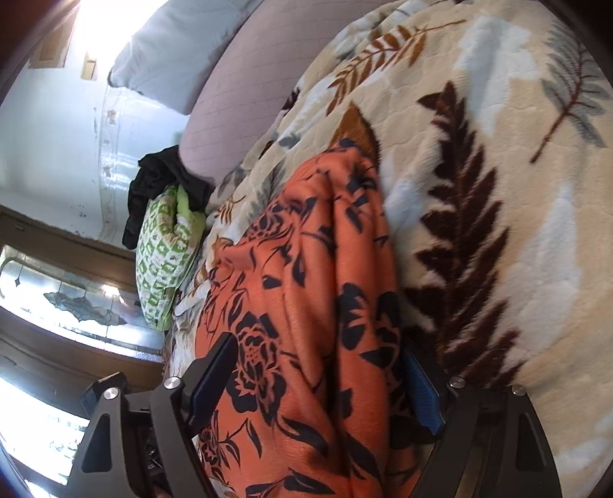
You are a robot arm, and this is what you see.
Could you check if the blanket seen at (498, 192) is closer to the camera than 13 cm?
yes
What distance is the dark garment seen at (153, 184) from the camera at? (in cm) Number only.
53.4
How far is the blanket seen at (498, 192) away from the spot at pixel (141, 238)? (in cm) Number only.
74.8
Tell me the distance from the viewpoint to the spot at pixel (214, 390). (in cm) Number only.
8.2
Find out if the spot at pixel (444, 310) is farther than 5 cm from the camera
yes
